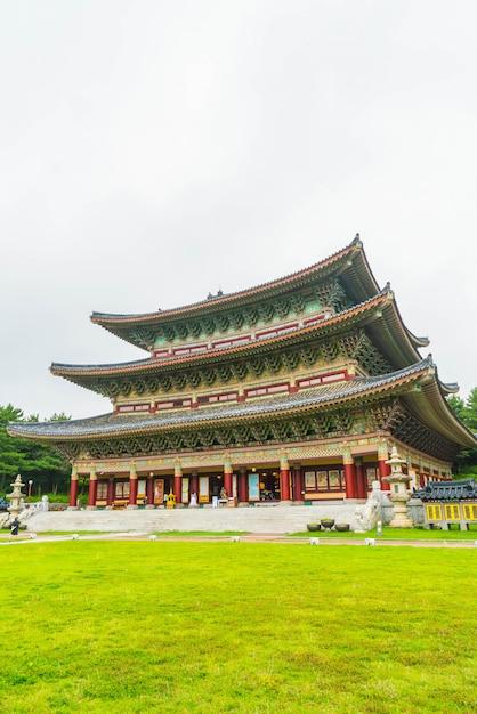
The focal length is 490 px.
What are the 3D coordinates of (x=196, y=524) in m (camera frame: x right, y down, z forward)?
(-2.29, 9.19, 26.84)

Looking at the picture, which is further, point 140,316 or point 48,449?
point 48,449

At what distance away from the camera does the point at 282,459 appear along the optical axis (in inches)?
1194

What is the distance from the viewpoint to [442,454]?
133 ft

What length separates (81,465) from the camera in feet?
126

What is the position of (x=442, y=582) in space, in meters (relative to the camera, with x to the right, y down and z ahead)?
(3.61, 4.00, 8.66)

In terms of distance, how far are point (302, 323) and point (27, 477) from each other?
144ft

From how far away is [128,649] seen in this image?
5.34 m

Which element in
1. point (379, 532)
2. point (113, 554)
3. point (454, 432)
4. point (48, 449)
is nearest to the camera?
point (113, 554)

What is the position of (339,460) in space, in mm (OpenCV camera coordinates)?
(6208, 6348, 30016)

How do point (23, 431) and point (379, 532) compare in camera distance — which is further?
point (23, 431)

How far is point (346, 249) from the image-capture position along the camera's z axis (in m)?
28.9

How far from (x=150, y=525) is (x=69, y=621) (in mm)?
22527

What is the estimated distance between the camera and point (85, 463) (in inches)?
1510

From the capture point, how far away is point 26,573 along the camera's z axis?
11047 mm

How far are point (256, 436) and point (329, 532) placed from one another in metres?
10.9

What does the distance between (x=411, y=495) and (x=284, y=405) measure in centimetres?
901

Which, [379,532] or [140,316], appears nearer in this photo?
[379,532]

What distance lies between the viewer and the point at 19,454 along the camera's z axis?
5538cm

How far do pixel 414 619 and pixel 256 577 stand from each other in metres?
3.87

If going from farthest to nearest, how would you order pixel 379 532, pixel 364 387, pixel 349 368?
pixel 349 368 → pixel 364 387 → pixel 379 532

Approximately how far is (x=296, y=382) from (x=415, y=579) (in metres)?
24.1

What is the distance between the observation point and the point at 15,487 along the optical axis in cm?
3409
